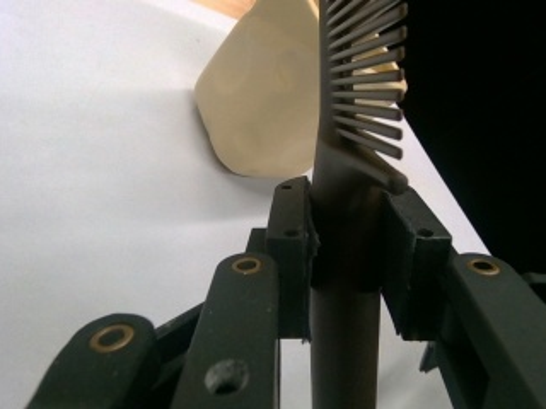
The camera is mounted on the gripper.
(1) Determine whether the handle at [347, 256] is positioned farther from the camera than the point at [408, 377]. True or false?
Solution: False
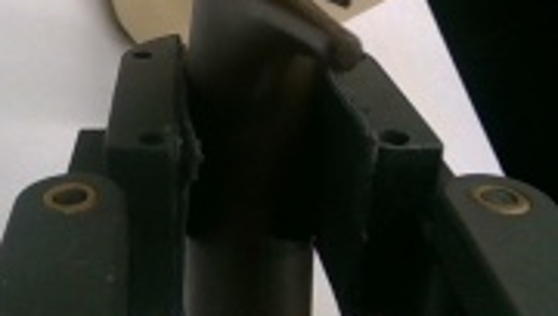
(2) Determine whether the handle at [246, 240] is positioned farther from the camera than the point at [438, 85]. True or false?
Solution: False
